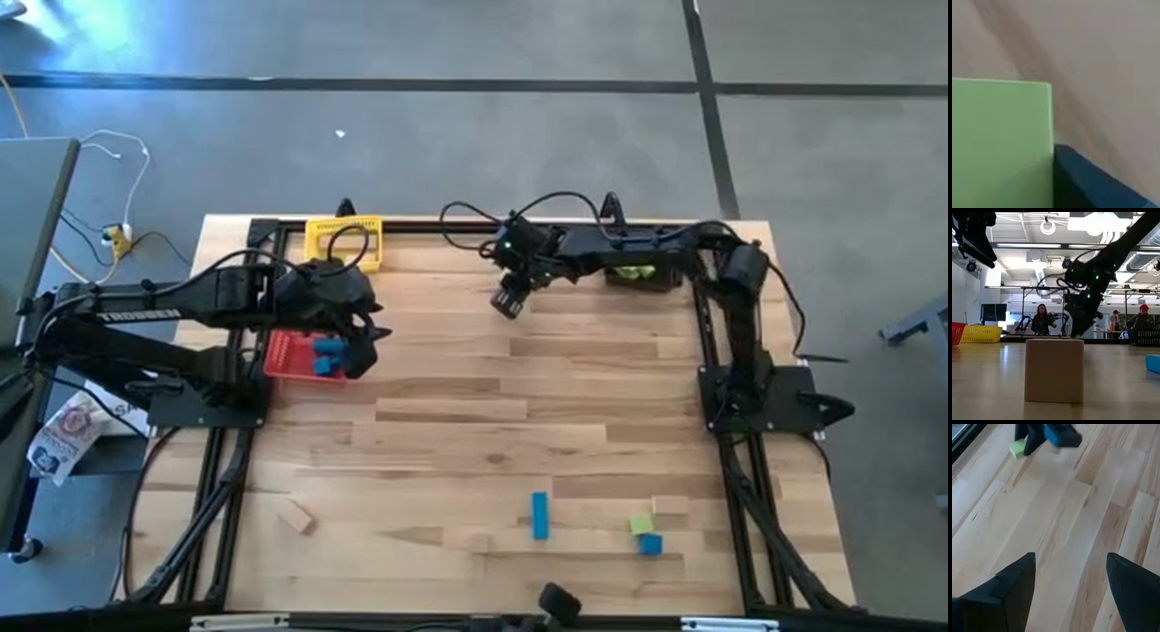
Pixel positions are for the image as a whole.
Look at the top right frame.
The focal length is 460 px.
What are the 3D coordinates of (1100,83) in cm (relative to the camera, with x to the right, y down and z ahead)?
(1.2, -0.6, 14.6)

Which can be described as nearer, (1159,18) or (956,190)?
(956,190)

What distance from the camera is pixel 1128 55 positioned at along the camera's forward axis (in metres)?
0.150

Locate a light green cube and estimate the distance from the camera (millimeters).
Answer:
(987,146), 98 millimeters

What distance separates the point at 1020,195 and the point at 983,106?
21 mm

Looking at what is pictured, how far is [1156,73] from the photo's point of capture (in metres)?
0.152

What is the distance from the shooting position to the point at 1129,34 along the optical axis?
0.150 m

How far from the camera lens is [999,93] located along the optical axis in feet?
0.336

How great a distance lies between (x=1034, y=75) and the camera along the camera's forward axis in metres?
0.140

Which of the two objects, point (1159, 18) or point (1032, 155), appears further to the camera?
point (1159, 18)

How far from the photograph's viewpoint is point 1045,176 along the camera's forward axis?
0.091m

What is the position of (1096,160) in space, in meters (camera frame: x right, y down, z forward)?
(0.011, 0.017, 0.143)

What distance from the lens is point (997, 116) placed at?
0.101 metres

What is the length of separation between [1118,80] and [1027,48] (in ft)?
0.097

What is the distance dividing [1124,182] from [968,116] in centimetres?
6.3

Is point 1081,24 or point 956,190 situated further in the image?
point 1081,24

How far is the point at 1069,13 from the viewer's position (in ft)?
0.477
